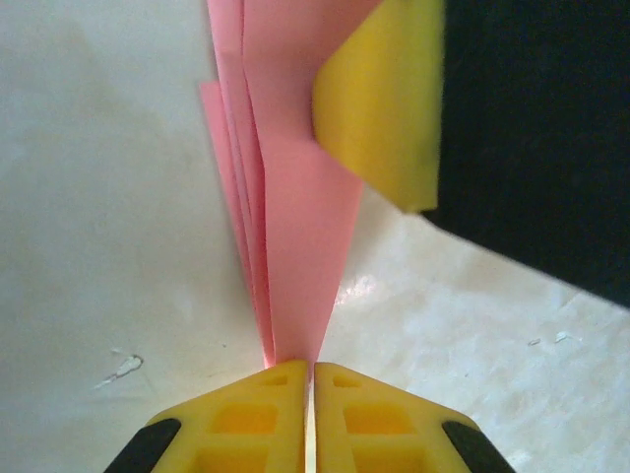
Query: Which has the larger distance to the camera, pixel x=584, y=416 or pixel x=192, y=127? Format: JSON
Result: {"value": "pixel x=584, y=416"}
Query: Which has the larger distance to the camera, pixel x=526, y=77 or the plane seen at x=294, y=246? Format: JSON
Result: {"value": "plane seen at x=294, y=246"}
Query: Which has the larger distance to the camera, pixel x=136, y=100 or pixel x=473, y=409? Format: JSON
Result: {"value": "pixel x=473, y=409"}
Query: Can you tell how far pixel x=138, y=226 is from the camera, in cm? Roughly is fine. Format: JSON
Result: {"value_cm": 8}
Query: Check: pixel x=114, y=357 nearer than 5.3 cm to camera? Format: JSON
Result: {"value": false}
